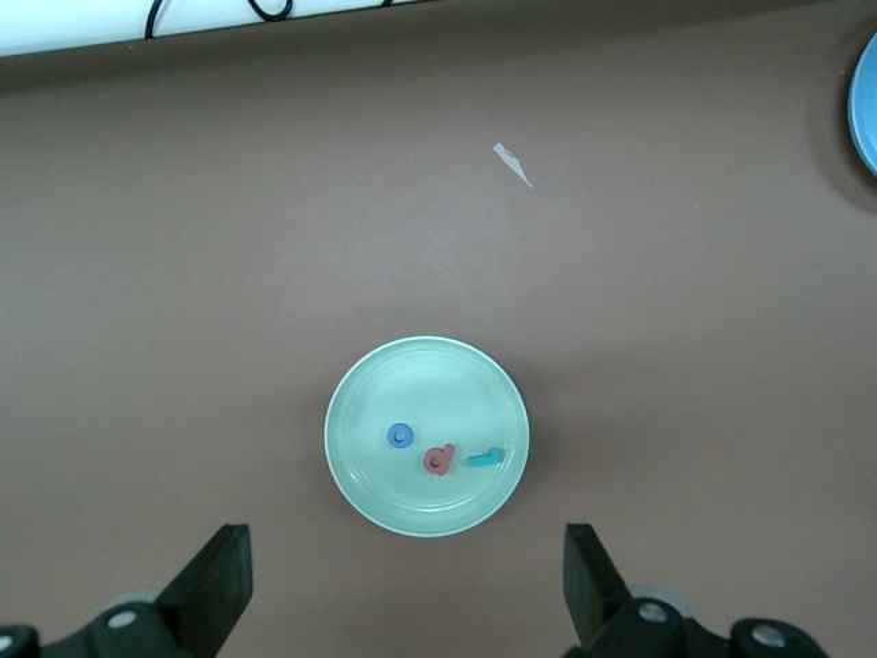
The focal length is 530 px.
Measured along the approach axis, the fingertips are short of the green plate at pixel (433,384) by 364 millimetres.
